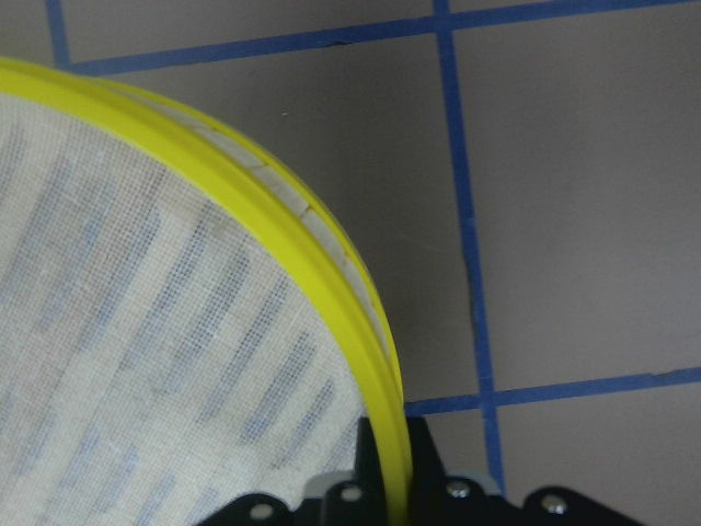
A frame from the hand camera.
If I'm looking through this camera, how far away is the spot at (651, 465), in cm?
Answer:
Around 33.4 centimeters.
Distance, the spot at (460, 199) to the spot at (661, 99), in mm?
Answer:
Around 139 millimeters.
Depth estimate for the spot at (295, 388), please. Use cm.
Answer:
Around 15.2 centimeters.
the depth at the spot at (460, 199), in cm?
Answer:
Around 32.1 centimeters.
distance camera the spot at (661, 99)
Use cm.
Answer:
Around 31.4 centimeters.
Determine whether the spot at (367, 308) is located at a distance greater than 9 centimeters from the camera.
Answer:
Yes.
